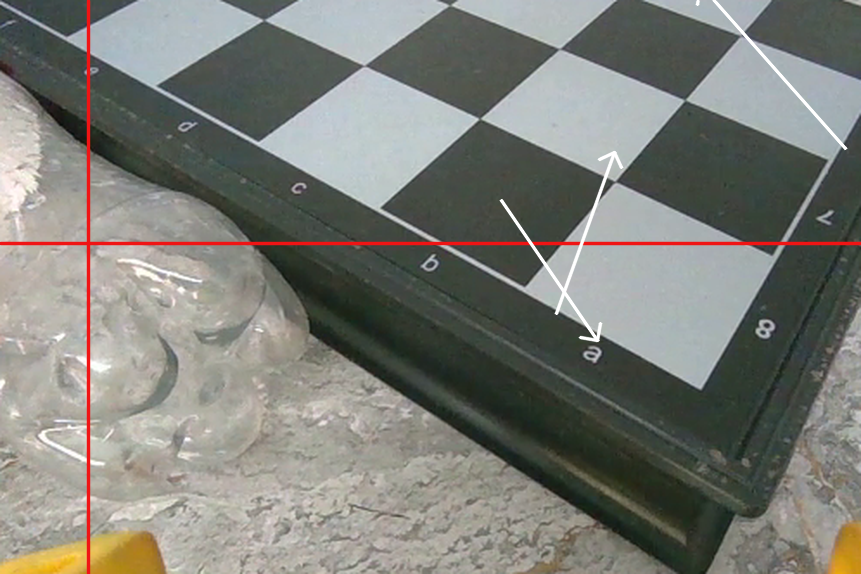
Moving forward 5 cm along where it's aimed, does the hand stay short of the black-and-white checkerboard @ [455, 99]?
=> Yep
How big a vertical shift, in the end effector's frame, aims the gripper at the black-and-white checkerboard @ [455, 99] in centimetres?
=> Just 4.5 cm up.
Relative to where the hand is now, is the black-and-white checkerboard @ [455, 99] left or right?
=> Should be left.
